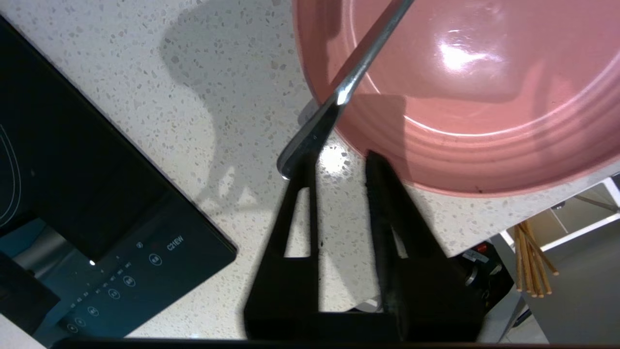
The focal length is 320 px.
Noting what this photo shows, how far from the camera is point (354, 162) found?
218mm

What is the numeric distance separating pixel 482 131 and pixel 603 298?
41.8 cm

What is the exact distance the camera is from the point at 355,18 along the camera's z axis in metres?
0.178

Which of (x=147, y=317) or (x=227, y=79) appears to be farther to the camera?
(x=147, y=317)

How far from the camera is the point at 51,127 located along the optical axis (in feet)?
0.842

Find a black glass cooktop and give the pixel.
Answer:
[97, 203]

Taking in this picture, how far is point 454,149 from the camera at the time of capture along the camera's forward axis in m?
0.194

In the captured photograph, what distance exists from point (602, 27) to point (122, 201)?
0.340 m

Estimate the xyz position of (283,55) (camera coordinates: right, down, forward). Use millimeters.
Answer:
(-15, -78, 201)

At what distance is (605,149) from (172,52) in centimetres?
26.2

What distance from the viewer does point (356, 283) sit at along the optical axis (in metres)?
0.260

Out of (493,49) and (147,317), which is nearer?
(493,49)

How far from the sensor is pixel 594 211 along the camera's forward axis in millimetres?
458

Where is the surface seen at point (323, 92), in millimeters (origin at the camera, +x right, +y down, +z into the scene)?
(9, -48, 178)

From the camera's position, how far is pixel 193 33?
208 mm

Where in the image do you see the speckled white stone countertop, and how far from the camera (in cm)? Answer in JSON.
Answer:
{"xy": [233, 121], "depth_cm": 22.6}

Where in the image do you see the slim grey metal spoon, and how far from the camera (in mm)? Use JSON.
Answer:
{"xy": [333, 104], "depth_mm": 174}

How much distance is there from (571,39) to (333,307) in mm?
244

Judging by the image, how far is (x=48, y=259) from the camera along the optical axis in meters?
0.320
